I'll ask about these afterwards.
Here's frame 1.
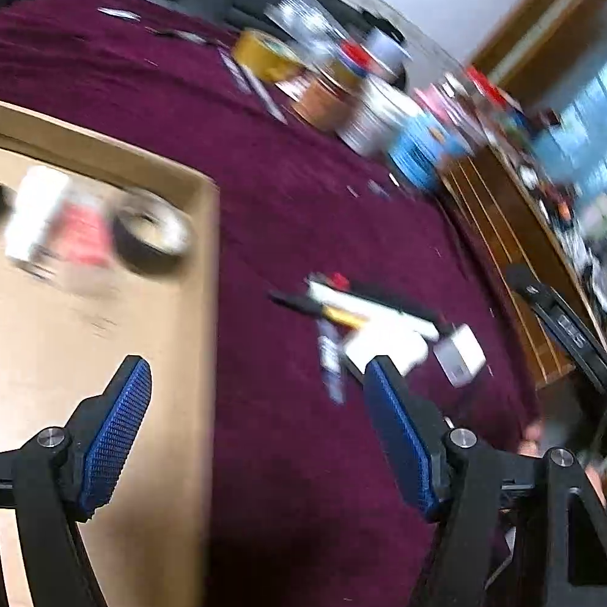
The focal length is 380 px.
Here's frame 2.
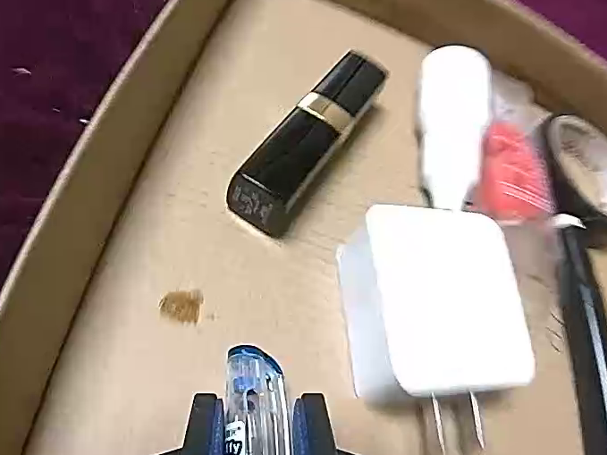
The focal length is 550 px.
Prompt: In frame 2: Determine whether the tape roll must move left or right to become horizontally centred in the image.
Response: left

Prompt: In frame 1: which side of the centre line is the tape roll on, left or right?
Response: left

